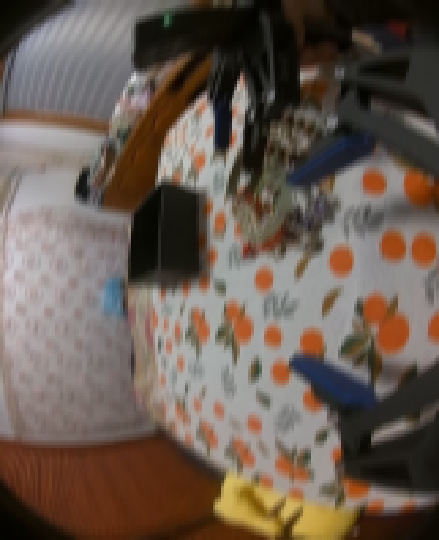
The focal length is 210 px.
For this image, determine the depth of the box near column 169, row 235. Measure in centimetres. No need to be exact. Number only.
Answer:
24
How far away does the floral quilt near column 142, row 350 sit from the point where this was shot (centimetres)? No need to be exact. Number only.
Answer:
116
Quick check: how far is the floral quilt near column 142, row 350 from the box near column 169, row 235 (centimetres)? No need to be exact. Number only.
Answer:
117
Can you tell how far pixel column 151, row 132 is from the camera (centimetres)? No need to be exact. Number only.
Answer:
120
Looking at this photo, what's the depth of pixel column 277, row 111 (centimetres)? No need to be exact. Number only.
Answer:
10
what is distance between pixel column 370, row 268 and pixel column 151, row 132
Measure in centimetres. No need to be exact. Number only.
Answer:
163
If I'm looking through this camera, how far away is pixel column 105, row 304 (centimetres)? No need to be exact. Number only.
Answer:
179
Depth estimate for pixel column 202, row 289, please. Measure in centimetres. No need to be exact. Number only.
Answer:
26
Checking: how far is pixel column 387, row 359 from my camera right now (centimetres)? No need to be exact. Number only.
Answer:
10
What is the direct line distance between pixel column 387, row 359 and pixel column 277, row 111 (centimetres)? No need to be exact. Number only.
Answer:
18
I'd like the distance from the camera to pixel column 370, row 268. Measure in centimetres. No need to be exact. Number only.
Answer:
12
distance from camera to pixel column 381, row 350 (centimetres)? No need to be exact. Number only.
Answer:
11
